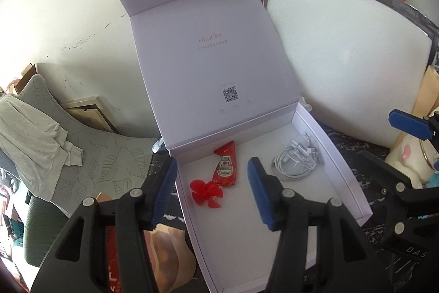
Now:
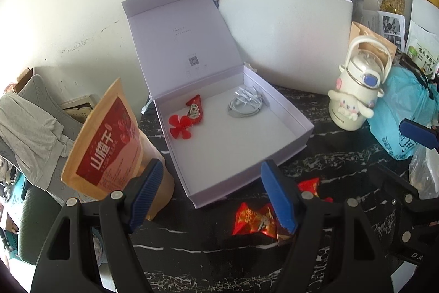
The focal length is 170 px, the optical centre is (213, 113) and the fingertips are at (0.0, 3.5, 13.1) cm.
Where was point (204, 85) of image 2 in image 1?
[243, 130]
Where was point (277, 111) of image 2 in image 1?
[333, 176]
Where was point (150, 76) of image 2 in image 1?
[162, 114]
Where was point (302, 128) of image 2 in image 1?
[358, 210]
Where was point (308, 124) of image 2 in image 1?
[366, 209]
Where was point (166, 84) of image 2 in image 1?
[187, 129]
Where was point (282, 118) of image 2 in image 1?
[337, 187]
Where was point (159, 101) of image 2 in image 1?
[175, 152]
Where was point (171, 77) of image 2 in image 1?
[195, 119]
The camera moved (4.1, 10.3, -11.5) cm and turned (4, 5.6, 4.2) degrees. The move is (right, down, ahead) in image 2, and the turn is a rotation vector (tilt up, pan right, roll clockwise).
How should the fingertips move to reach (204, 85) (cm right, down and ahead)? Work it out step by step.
Same point in image 1: (243, 130)
Lens distortion: small
With the camera's turn undone = (243, 130) rotated by (-4, -5.6, -4.2) degrees = (228, 140)
Parallax in y = 140 - 85 = 55 px
Pixels from centre = 140 - 113 = 27 px
Depth = (focal length * move down - pixels from centre * move ahead) / parallax = (170 * 10.3 - 27 * (-11.5)) / 55 = (1751 - (-310.5)) / 55 = 2061.5 / 55 = 37.5 cm
Right of the camera: about -1.8 cm
Down from the camera: about -6.3 cm
Offset = (right, down, depth) - fingertips = (-1.8, -6.3, 37.5) - (0.0, 3.5, 13.1) = (-1.8, -9.8, 24.4) cm
Between the fingers? no
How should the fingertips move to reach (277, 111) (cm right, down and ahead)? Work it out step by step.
Same point in image 1: (333, 176)
Lens distortion: too large to triangulate
Estimated depth: about 32.5 cm
Right of the camera: about 13.1 cm
Down from the camera: about -0.5 cm
Offset = (right, down, depth) - fingertips = (13.1, -0.5, 32.5) - (0.0, 3.5, 13.1) = (13.1, -4.0, 19.4) cm
Between the fingers? no
